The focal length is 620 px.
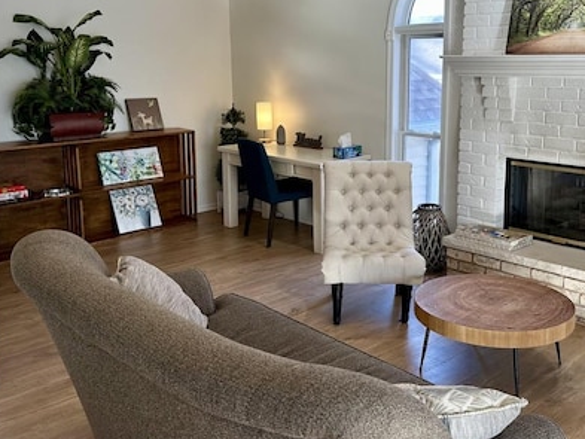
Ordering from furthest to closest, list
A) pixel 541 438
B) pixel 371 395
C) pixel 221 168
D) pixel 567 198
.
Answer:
pixel 221 168 > pixel 567 198 > pixel 541 438 > pixel 371 395

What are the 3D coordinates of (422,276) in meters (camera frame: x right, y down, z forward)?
(0.77, 0.33, 3.64)

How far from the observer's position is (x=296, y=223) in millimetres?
5932

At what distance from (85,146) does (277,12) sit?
2.17 m

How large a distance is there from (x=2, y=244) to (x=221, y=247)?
1736mm

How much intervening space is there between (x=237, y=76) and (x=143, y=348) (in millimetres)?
5427

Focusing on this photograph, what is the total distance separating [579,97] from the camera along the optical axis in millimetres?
3795

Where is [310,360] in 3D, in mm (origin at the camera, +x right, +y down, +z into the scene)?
(70, 516, 2324)

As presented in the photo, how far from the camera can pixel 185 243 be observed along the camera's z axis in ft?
18.1

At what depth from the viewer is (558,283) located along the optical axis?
3765mm

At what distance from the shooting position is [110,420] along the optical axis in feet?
6.50

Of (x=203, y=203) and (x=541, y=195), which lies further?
(x=203, y=203)

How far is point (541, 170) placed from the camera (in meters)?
4.19

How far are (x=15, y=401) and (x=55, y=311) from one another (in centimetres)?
159

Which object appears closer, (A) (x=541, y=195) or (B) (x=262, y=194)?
(A) (x=541, y=195)

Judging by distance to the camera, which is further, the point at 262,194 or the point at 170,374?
the point at 262,194

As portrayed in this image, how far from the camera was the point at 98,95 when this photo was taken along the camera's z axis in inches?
216

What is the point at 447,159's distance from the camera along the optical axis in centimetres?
474

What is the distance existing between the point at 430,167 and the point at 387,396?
4.13 metres

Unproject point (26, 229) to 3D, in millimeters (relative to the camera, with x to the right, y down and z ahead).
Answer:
(-2189, 71, 5333)

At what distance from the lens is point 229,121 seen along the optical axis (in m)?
6.42

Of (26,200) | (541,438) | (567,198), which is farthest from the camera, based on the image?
(26,200)

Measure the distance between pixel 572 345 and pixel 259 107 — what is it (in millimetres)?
3699
